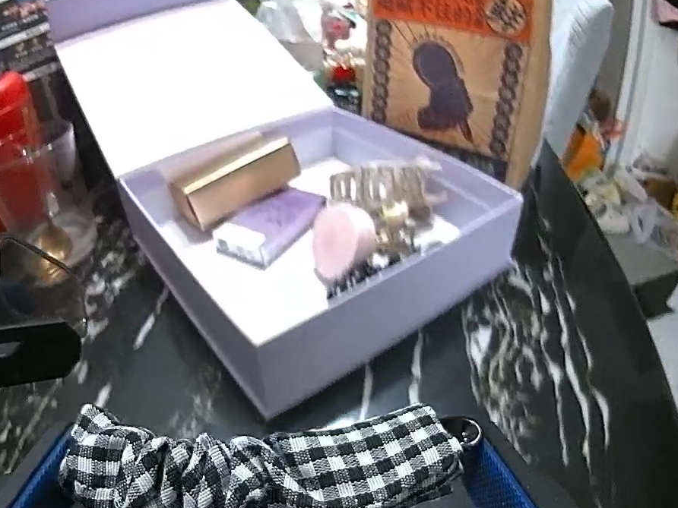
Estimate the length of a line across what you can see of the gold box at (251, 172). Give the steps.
True span ≈ 10.7 cm
Edge pixels: (179, 211), (294, 150)
Apparent span = √((294 − 179)² + (211 − 150)²) = 130 px
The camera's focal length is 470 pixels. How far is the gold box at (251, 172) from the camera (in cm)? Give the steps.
Depth = focal length × true span ÷ apparent span = 470 × 10.7 ÷ 130 = 38.7 cm
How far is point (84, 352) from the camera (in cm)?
29.8
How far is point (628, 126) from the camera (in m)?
1.48
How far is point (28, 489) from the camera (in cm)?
7.8
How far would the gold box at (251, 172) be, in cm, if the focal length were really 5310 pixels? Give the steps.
Depth = focal length × true span ÷ apparent span = 5310 × 10.7 ÷ 130 = 437.1 cm
